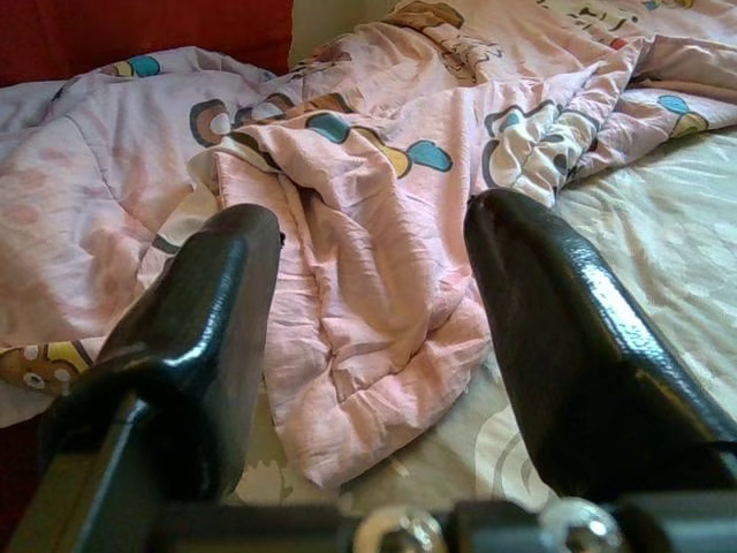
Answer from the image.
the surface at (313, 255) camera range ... 0.35 meters
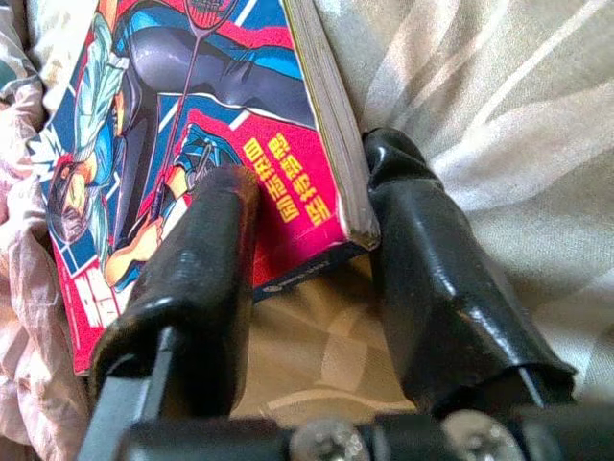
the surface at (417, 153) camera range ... 0.09 meters
